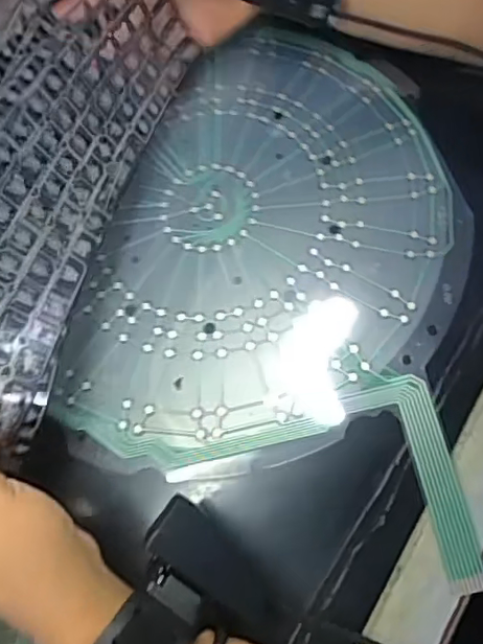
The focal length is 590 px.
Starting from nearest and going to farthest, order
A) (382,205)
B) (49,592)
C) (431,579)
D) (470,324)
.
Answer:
(49,592)
(431,579)
(470,324)
(382,205)

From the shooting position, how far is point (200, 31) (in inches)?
17.38

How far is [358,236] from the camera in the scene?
15.89 inches

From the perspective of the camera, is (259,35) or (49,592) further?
(259,35)

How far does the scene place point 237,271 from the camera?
410 millimetres

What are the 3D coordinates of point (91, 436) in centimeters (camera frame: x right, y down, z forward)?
(-9.3, 6.9, 39.0)

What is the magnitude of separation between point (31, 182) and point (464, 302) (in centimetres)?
28.3

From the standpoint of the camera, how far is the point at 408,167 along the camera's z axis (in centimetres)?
41.3

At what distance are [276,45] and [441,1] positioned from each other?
0.139 metres

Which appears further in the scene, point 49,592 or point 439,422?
point 439,422

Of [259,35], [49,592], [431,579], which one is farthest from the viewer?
[259,35]

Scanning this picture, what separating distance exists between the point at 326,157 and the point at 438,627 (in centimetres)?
30.6

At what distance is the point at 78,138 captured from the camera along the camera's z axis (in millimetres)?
377

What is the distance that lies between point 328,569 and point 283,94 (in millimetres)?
338

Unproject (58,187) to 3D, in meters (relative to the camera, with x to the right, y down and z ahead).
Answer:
(-0.113, -0.085, 0.368)

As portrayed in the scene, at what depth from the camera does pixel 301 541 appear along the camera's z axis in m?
0.350

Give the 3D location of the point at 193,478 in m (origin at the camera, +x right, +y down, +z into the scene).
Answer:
(-0.027, 0.090, 0.365)

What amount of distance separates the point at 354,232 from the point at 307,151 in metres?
0.079

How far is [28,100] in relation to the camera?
0.342 metres

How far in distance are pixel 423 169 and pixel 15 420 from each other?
12.24 inches

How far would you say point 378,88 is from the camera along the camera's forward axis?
0.442 metres

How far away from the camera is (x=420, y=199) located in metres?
0.405

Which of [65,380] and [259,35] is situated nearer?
[65,380]
